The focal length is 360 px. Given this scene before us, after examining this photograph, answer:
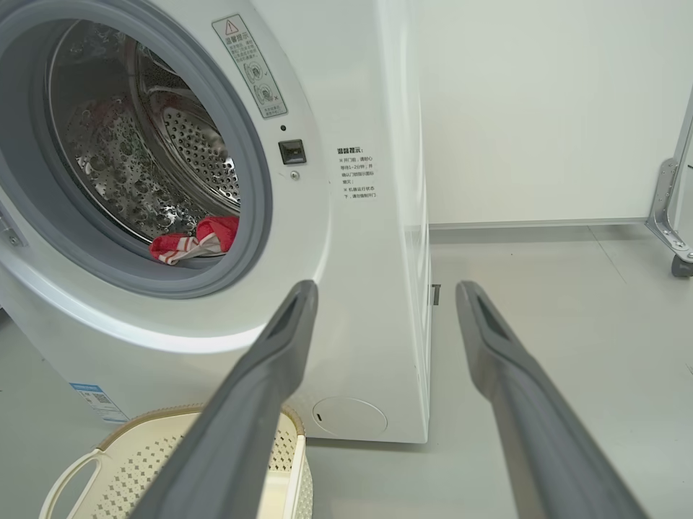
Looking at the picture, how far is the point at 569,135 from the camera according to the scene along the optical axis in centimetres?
71.8

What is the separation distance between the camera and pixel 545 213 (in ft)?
2.730

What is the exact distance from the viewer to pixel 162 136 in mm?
657

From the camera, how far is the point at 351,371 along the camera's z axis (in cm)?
41.5

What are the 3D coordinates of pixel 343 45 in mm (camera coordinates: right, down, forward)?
(-2, -142, 234)

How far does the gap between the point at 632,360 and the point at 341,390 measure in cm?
49.7

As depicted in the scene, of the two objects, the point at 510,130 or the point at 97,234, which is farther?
the point at 510,130

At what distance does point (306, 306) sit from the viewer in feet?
0.300

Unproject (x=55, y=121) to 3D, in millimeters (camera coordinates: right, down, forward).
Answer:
(-339, -162, 423)

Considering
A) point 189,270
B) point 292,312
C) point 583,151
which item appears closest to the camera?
point 292,312

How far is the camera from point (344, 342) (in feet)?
1.281

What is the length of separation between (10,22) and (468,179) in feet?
2.564

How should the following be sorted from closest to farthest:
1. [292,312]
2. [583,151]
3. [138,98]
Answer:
[292,312], [138,98], [583,151]

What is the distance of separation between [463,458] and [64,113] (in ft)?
2.227

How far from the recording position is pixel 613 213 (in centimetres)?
79.3

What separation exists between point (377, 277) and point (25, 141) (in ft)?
1.306

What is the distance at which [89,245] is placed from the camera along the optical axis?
0.429 m

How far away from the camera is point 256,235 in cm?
35.1

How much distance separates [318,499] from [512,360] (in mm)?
499

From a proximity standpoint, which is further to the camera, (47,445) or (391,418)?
(47,445)

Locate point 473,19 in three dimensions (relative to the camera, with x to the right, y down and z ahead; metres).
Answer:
(0.238, -0.453, 0.641)

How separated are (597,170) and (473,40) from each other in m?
0.398

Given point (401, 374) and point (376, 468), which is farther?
point (376, 468)
